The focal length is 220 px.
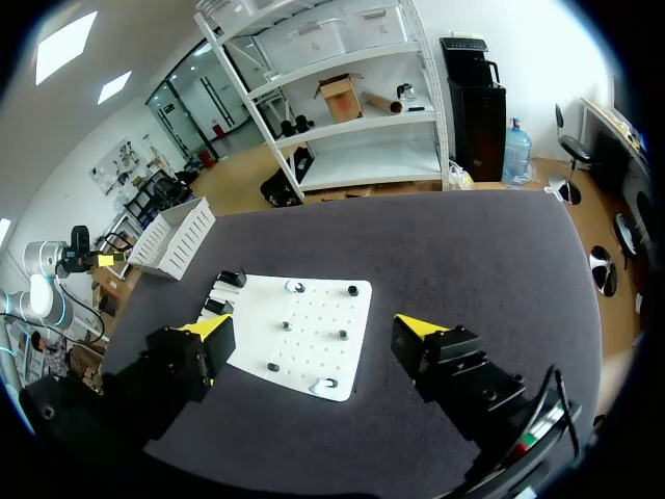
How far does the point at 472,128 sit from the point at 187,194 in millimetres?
2976

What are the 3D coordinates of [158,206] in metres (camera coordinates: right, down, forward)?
(-2.768, -0.620, 3.014)

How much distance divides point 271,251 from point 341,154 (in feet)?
5.45

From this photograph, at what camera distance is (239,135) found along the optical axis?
3.59 metres

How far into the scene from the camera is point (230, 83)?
273.0 centimetres

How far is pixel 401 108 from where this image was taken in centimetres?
101.7

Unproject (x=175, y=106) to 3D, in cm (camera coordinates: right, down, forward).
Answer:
(-292.1, -275.4, 309.5)

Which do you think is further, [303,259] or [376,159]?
[376,159]

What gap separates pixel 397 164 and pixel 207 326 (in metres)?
1.63

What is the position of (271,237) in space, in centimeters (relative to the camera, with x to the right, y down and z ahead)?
(-9.6, -1.0, 44.0)

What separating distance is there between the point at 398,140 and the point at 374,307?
1757 mm

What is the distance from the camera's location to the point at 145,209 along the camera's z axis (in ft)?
9.89

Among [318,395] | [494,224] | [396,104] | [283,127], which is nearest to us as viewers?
[318,395]

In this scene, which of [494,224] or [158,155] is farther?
[158,155]

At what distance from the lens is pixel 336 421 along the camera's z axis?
7.32 inches

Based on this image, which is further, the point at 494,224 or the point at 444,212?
the point at 444,212

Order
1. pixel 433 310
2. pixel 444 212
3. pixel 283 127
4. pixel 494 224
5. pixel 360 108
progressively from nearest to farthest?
pixel 433 310, pixel 494 224, pixel 444 212, pixel 360 108, pixel 283 127

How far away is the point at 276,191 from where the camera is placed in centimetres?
181.8

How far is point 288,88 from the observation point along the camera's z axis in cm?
146.1

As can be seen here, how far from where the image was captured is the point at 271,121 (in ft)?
10.41

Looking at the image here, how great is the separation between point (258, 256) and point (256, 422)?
29.8 centimetres

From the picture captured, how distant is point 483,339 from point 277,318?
10.75 inches

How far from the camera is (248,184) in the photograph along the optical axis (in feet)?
8.38
